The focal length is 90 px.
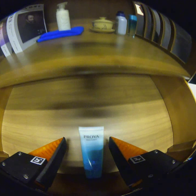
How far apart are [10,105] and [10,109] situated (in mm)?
16

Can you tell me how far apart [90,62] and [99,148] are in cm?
14.9

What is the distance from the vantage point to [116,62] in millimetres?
98

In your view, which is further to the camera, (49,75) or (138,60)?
(138,60)

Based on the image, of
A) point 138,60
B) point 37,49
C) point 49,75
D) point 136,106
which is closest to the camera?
point 49,75

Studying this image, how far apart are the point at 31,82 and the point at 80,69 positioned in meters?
0.239

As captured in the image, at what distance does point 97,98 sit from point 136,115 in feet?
0.338

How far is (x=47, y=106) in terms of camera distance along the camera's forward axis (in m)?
0.187

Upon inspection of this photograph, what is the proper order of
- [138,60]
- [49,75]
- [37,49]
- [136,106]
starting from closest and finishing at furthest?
[49,75], [138,60], [37,49], [136,106]

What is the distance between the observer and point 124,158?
7.2 cm

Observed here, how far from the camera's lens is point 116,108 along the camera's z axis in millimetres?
198

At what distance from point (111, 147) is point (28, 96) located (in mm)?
252

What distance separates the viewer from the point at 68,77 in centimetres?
24.3

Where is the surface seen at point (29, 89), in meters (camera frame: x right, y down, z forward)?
(-0.205, -0.031, 0.210)

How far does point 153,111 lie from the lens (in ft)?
0.638

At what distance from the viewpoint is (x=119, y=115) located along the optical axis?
0.187 m

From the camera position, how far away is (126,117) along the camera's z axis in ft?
0.607

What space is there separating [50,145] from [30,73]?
11.7cm

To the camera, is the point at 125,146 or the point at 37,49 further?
the point at 37,49

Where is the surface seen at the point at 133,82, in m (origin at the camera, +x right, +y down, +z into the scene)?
(0.104, -0.054, 0.244)

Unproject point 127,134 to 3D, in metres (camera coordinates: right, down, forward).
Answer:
(0.063, 0.084, 0.163)

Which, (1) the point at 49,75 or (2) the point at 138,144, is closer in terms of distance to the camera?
(1) the point at 49,75

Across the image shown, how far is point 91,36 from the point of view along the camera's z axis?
181 mm
